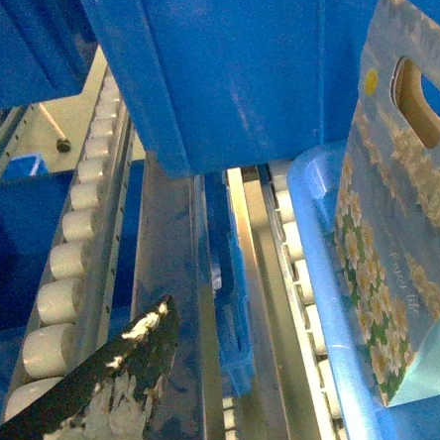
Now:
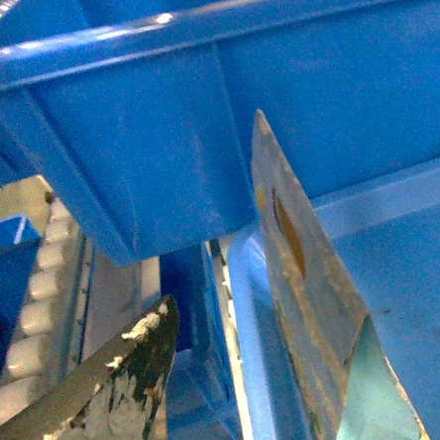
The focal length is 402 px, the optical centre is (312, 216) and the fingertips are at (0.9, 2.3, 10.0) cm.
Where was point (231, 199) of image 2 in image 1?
[284, 129]
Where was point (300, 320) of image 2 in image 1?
[409, 203]
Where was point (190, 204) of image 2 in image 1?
[246, 129]
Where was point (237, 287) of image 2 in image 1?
[300, 211]
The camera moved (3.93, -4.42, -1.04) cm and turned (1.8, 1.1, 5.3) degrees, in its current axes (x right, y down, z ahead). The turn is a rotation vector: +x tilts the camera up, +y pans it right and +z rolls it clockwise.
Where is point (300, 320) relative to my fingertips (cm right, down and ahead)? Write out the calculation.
In image 1: (409, 203)
Lens distortion: small
With the camera's turn undone = (409, 203) rotated by (-1.8, -1.1, -5.3) degrees = (400, 207)
Parallax in y = 207 - 320 = -113 px
Pixels from centre = 207 - 216 = -9 px
Depth = (focal length * move down - pixels from centre * move ahead) / parallax = (402 * (-4.42) - (-9) * (-1.04)) / (-113) = (-1776.84 - 9.36) / (-113) = -1786.2 / (-113) = 15.8 cm
Right of the camera = (x - centre x) * depth / focal length = (300 - 312) * 15.8 / 402 = -0.5 cm
Down from the camera = (y - centre y) * depth / focal length = (320 - 216) * 15.8 / 402 = 4.1 cm
Offset = (right, down, depth) - fingertips = (-0.5, 4.1, 15.8) - (0.9, 2.3, 10.0) = (-1.4, 1.8, 5.8) cm
Between the fingers? no
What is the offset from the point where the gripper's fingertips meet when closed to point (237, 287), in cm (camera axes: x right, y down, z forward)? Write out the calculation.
In image 1: (300, 211)
Lens distortion: small
With the camera's turn undone = (300, 211) rotated by (-1.8, -1.1, -5.3) degrees = (292, 225)
Parallax in y = 225 - 287 = -62 px
Pixels from centre = 225 - 216 = 9 px
Depth = (focal length * move down - pixels from centre * move ahead) / parallax = (402 * (-4.42) - 9 * (-1.04)) / (-62) = (-1776.84 - (-9.36)) / (-62) = -1767.48 / (-62) = 28.5 cm
Right of the camera = (x - centre x) * depth / focal length = (237 - 312) * 28.5 / 402 = -5.3 cm
Down from the camera = (y - centre y) * depth / focal length = (287 - 216) * 28.5 / 402 = 5.0 cm
Offset = (right, down, depth) - fingertips = (-5.3, 5.0, 28.5) - (0.9, 2.3, 10.0) = (-6.2, 2.7, 18.5) cm
Between the fingers? no
